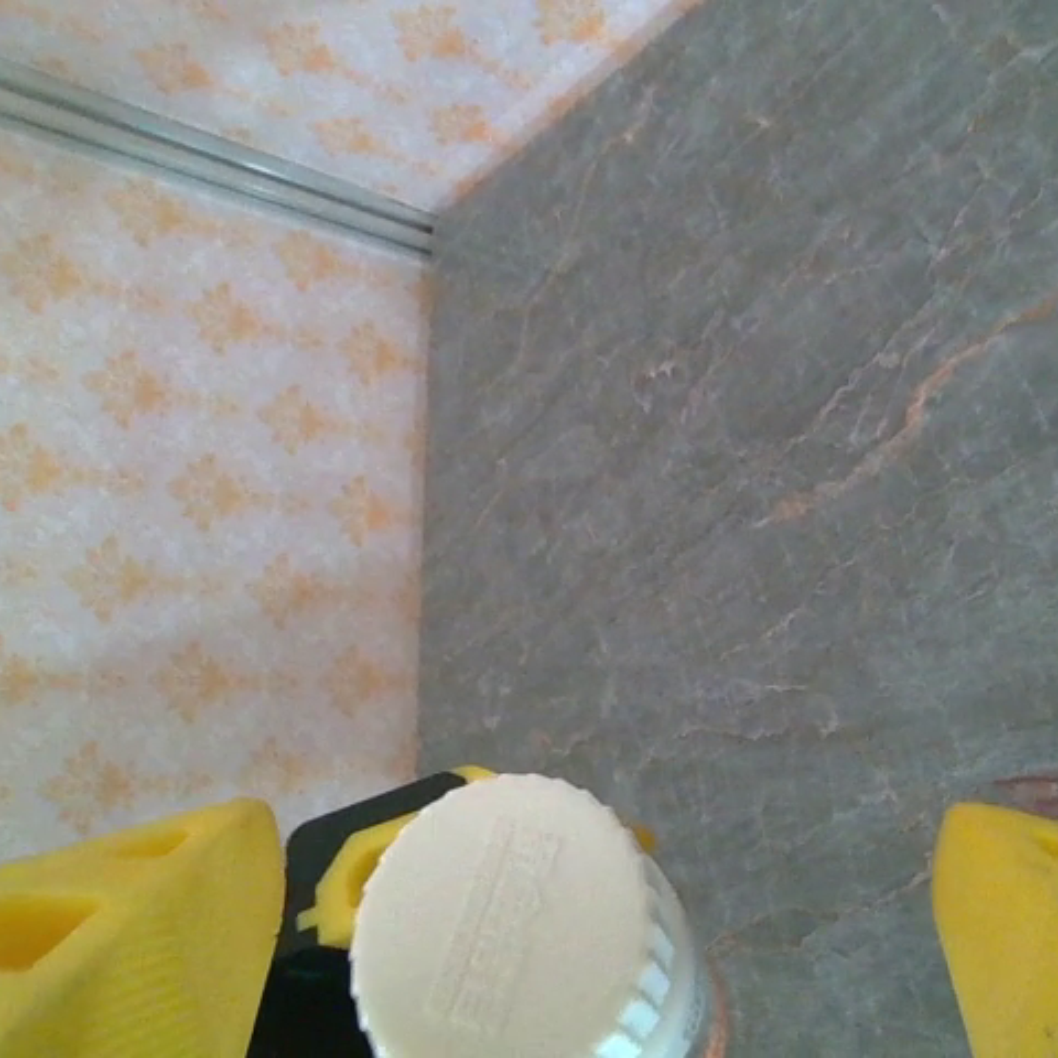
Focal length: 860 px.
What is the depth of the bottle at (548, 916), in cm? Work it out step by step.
True size ≈ 4.5 cm
Endpoints: (358, 916), (684, 916)
Size in the image = 684 − 358 = 326 px
Depth = focal length × true size / size in the image = 860 × 4.5 / 326 = 11.9 cm
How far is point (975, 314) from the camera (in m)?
0.35
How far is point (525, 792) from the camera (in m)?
0.12
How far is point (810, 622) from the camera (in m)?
0.39
